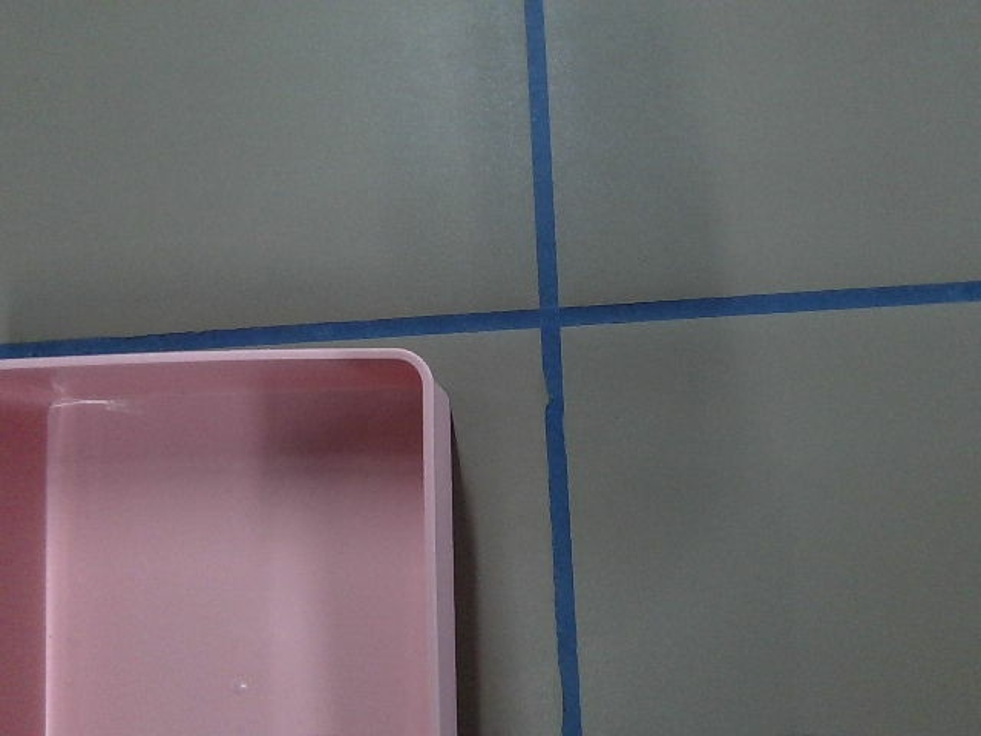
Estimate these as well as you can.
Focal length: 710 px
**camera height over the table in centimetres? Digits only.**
37.4

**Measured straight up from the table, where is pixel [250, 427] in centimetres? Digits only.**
0.0

